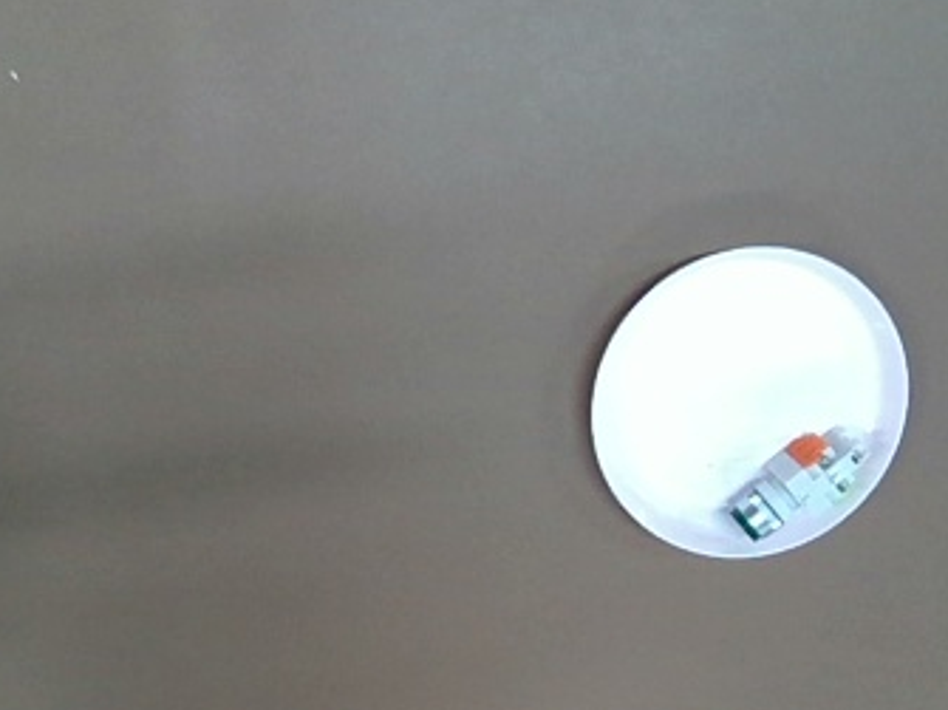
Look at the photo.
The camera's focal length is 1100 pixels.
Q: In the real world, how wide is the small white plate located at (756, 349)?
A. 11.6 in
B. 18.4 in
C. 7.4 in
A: C. 7.4 in
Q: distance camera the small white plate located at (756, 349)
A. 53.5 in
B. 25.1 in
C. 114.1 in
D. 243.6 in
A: B. 25.1 in
